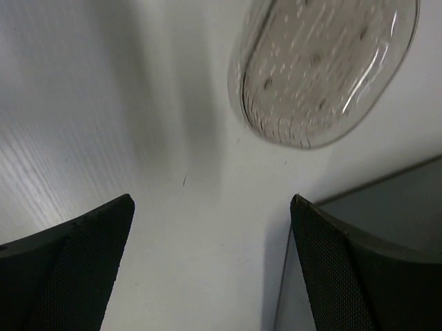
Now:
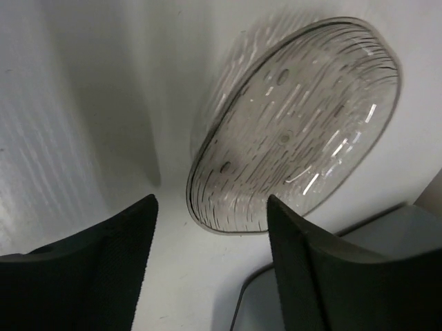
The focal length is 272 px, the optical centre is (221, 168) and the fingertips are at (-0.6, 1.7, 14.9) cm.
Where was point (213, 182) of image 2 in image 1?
[258, 99]
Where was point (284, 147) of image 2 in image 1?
[317, 69]
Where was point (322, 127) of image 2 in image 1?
[349, 50]
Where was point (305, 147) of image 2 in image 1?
[336, 71]
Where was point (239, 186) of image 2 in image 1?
[282, 105]
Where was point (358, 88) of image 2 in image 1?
[380, 7]
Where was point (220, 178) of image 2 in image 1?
[264, 95]
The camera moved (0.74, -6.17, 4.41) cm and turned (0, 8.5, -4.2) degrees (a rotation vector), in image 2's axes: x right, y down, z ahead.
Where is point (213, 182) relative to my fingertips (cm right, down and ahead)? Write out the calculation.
Match in image 1: (258, 99)
Lens distortion: small
Corrected for the turn = (258, 99) rotated by (0, -8.5, 4.2) degrees = (222, 101)
Shift in y = 101 - 182 = -81 px
Pixels from centre = 101 - 168 = -67 px
Depth = (focal length * move down - pixels from centre * move ahead) / shift = (272 * (-6.17) - (-67) * 4.41) / (-81) = (-1678.24 - (-295.47)) / (-81) = -1382.77 / (-81) = 17.1 cm
Right of the camera = (x - centre x) * depth / focal length = (213 - 221) * 17.1 / 272 = -0.5 cm
Down from the camera = (y - centre y) * depth / focal length = (182 - 168) * 17.1 / 272 = 0.9 cm
Offset = (right, down, depth) - fingertips = (-0.5, 0.9, 17.1) - (-0.6, 1.7, 14.9) = (0.1, -0.8, 2.2) cm
Would the fingertips close on that exact spot? no
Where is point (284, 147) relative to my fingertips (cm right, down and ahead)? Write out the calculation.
Match in image 1: (317, 69)
Lens distortion: small
Corrected for the turn = (317, 69) rotated by (0, -8.5, 4.2) degrees = (280, 79)
Shift in y = 79 - 147 = -68 px
Pixels from centre = 79 - 168 = -89 px
Depth = (focal length * move down - pixels from centre * move ahead) / shift = (272 * (-6.17) - (-89) * 4.41) / (-68) = (-1678.24 - (-392.49)) / (-68) = -1285.75 / (-68) = 18.9 cm
Right of the camera = (x - centre x) * depth / focal length = (284 - 221) * 18.9 / 272 = 4.4 cm
Down from the camera = (y - centre y) * depth / focal length = (147 - 168) * 18.9 / 272 = -1.5 cm
Offset = (right, down, depth) - fingertips = (4.4, -1.5, 18.9) - (-0.6, 1.7, 14.9) = (5.0, -3.2, 4.0) cm
Would the fingertips close on that exact spot? no
